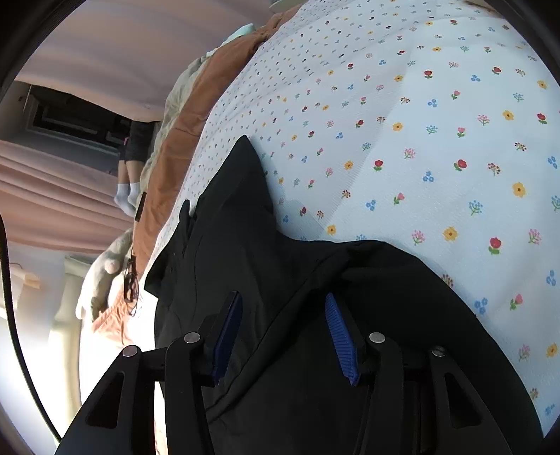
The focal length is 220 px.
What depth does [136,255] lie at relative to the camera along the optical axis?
0.61m

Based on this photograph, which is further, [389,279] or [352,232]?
[352,232]

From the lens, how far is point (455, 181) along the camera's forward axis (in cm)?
7.8

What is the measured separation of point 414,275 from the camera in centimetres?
8.4

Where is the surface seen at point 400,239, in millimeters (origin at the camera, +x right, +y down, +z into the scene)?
(61, 5, 99)

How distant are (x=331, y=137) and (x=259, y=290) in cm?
12.7

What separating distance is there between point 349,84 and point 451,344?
7.74 inches

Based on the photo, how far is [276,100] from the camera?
24.0 cm

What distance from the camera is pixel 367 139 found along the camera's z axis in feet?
0.43

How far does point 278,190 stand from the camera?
0.637ft

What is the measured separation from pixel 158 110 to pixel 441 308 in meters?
1.28

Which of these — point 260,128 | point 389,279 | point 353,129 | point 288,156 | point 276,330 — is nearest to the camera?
point 389,279

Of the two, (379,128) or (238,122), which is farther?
(238,122)

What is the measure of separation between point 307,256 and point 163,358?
9.4cm

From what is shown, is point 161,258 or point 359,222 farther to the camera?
point 161,258

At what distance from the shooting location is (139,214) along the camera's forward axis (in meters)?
0.60

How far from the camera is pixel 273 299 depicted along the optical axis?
12.9cm

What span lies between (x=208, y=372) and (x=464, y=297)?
0.355ft

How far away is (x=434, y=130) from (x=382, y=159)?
3.9 centimetres

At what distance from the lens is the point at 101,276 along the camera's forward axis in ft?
2.60

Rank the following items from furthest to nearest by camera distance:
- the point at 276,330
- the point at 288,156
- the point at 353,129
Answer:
the point at 288,156, the point at 353,129, the point at 276,330

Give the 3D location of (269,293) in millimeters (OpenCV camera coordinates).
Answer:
(-6, 41, 132)

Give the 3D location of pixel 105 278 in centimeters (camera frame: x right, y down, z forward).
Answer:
(-86.5, 23.7, 80.1)
